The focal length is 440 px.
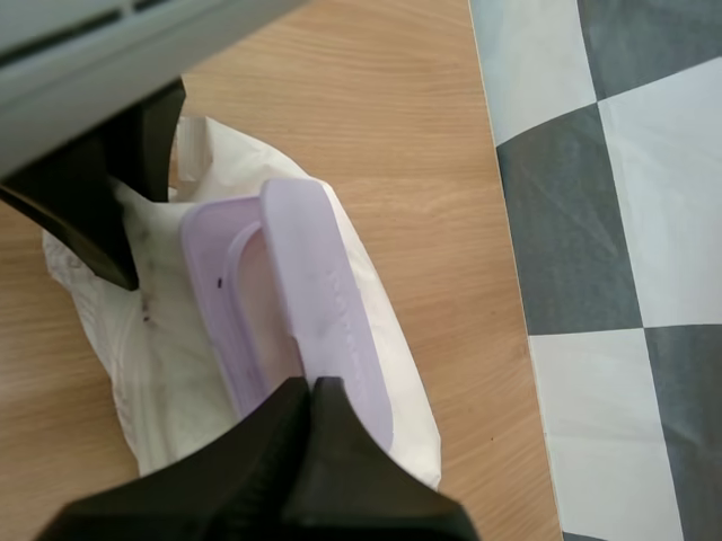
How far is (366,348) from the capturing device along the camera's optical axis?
4.93 inches

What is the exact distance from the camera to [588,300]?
311 millimetres

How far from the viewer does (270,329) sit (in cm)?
12.7

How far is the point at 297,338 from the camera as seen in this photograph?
11.1 cm

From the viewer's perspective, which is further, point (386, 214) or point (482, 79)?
point (482, 79)

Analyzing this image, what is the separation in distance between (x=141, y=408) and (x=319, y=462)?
123 millimetres

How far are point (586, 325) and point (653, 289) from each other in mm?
50

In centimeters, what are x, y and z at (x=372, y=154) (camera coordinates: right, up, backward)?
(0.6, 7.6, -27.6)

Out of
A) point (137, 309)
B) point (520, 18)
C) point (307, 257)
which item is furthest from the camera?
point (520, 18)

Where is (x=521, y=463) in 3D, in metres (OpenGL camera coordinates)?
(0.117, -0.140, -0.322)

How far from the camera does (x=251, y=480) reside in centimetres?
6.1

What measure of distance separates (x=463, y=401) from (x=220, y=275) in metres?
0.217

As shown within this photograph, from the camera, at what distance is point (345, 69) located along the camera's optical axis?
273mm

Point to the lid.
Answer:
(322, 293)

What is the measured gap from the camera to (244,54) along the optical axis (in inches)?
9.27

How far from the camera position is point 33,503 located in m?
0.165

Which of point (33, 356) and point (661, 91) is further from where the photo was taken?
point (661, 91)

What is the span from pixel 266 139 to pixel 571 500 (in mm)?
340
